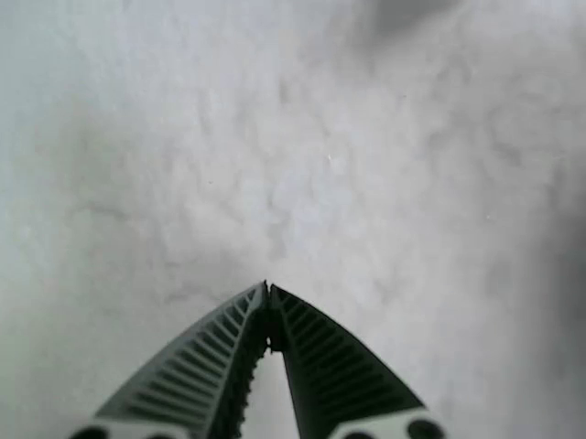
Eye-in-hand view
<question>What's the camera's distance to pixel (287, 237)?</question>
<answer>around 0.156 m</answer>
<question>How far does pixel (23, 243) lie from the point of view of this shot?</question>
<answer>around 0.181 m</answer>
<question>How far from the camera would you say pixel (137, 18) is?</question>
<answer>around 0.172 m</answer>
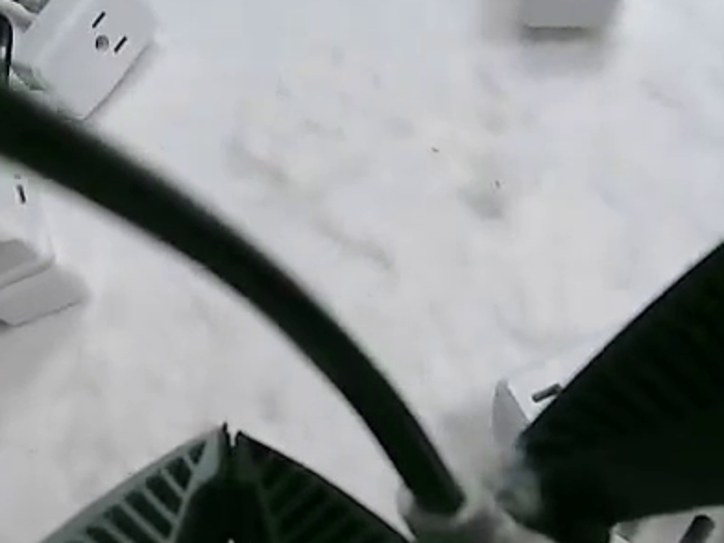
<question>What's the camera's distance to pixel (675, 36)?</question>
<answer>around 0.261 m</answer>
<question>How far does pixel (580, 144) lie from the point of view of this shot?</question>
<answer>around 0.247 m</answer>
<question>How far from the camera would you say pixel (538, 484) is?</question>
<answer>around 0.112 m</answer>
